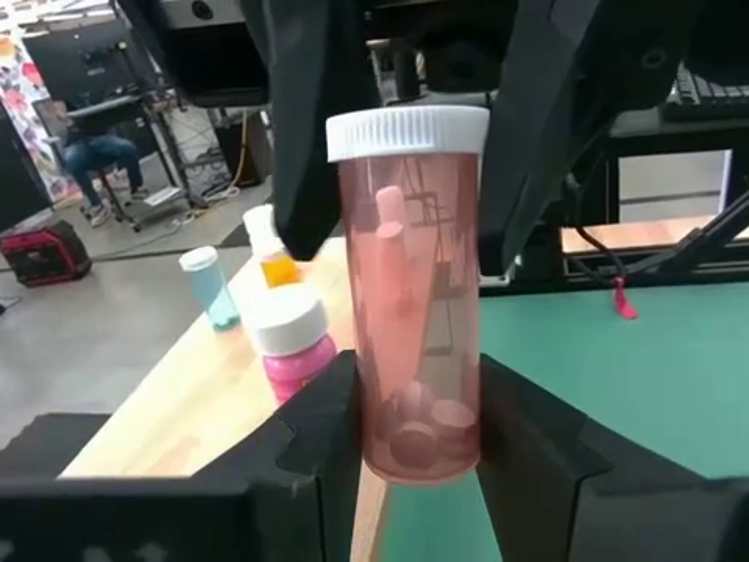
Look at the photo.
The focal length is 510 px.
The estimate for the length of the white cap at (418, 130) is 0.027 metres.
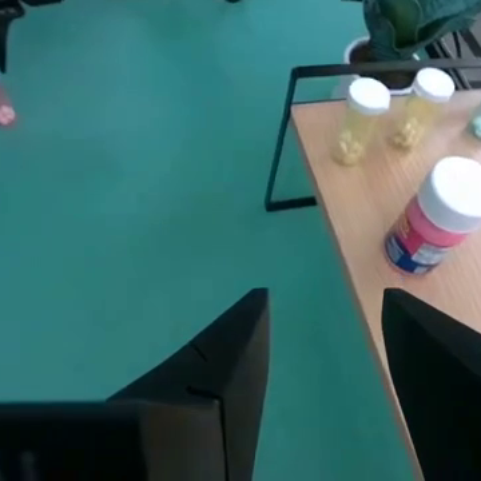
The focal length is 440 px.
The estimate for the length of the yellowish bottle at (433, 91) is 0.062 metres.
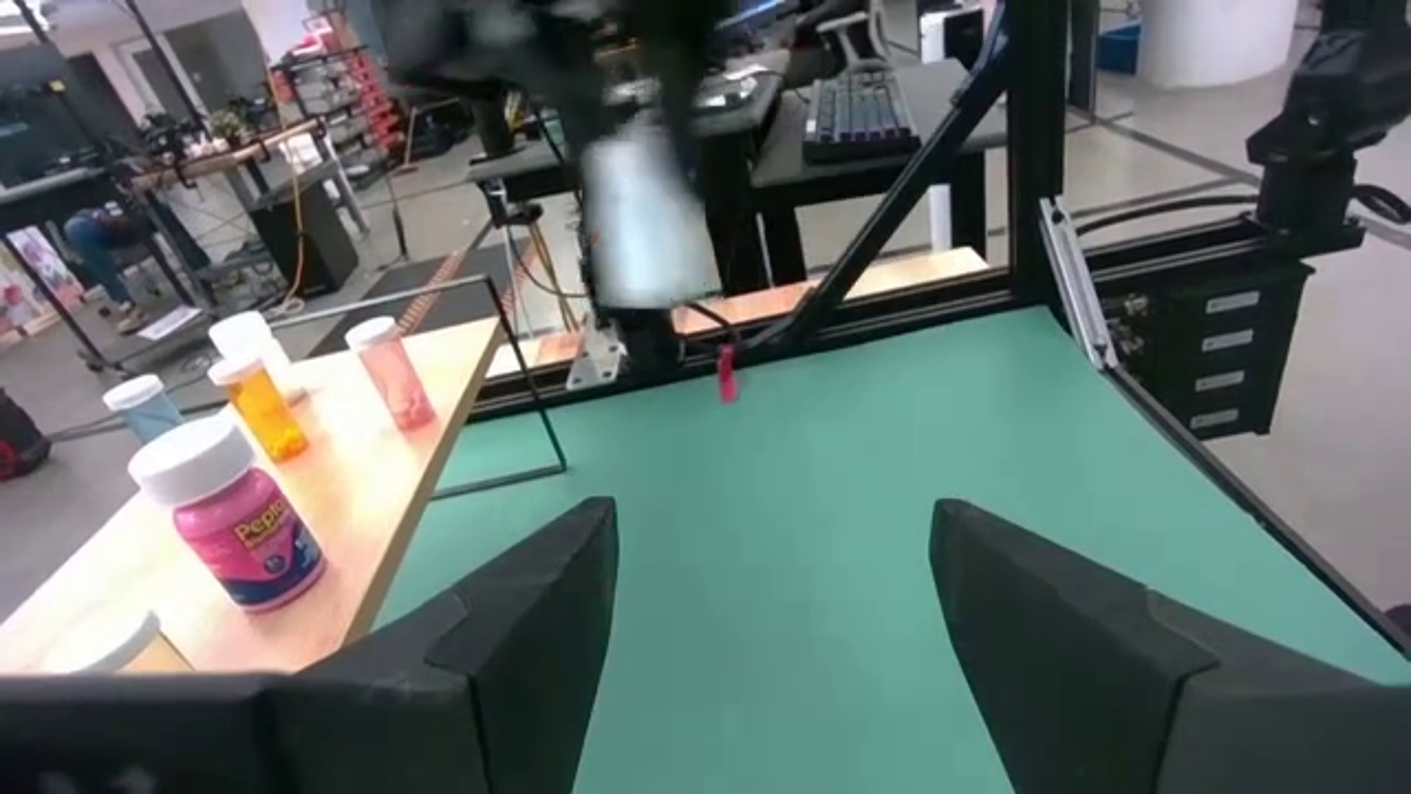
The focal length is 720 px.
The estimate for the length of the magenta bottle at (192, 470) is 0.083 metres.
